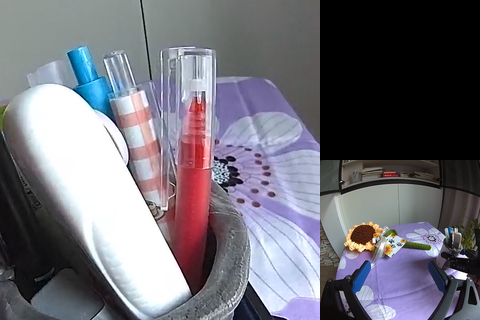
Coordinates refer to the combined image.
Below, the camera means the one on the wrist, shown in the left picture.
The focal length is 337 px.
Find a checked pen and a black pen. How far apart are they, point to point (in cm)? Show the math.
Checked pen: at (140, 145), depth ≈ 8.8 cm
Black pen: at (1, 194), depth ≈ 7.8 cm
Difference across the image ≈ 3.6 cm
Depth difference = 8.8 - 7.8 = 1.0 cm
Total distance = √(difference across the image² + depth difference²) = √(3.6² + 1.0²) = 3.7 cm
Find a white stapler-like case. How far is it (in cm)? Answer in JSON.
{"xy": [89, 199], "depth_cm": 5.9}
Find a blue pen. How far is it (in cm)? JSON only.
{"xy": [86, 76], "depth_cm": 8.8}
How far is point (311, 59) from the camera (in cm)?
56.8
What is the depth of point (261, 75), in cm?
60.6
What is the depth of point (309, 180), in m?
0.237
